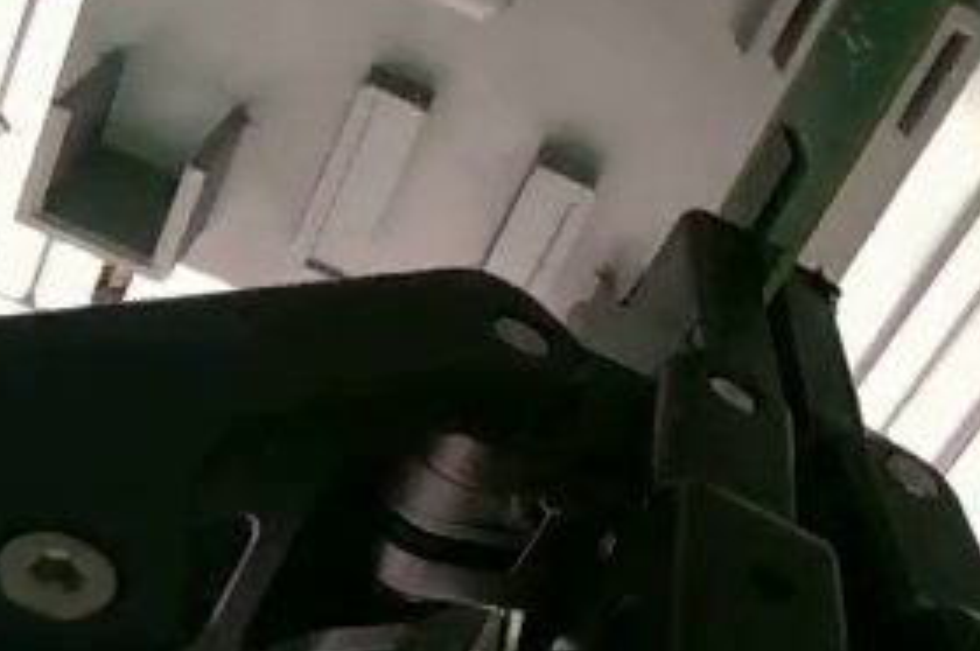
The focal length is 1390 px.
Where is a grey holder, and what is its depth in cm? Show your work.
Location: (103, 197)
Endpoints: (46, 125), (212, 199)
Size in the image = √((212 − 46)² + (199 − 125)²) = 182 px
Real size ≈ 4.1 cm
Depth = focal length × real size ÷ size in the image = 1390 × 4.1 ÷ 182 = 31.3 cm
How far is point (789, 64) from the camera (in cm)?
33.2
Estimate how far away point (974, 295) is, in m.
0.395
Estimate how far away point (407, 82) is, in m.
0.350
